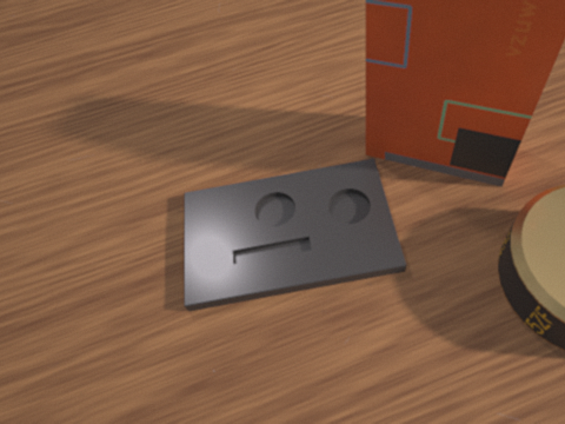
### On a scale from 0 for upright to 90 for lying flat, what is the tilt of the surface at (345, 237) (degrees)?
90 degrees

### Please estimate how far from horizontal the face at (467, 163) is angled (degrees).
90 degrees

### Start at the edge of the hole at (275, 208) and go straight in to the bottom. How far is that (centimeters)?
0.5 cm

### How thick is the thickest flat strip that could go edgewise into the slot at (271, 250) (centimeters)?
0.9 cm

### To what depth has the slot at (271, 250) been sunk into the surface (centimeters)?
0.4 cm

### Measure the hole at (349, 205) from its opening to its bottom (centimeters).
0.5 cm

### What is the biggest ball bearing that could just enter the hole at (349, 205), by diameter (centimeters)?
2.6 cm

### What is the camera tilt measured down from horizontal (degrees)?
56 degrees

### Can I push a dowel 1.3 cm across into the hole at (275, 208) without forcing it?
yes

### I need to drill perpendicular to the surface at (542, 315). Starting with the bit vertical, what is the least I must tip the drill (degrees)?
90 degrees

